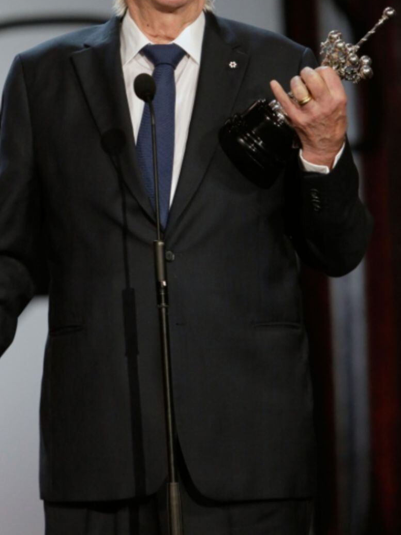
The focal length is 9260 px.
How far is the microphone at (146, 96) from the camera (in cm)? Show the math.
Opposite edges: (149, 75), (157, 242)
Actual span across the view ≈ 24.4 cm
Span in pixels = √((157 − 149)² + (242 − 75)²) = 167 px
Distance = focal length × actual span ÷ span in pixels = 9260 × 24.4 ÷ 167 = 1353.0 cm
